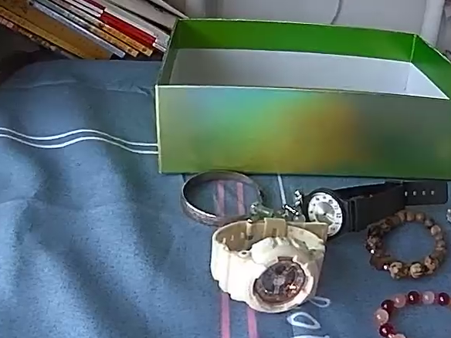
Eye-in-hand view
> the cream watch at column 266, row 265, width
6.1 centimeters
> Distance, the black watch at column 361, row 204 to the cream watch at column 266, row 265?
9.2 centimeters
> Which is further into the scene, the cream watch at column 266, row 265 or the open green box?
the open green box
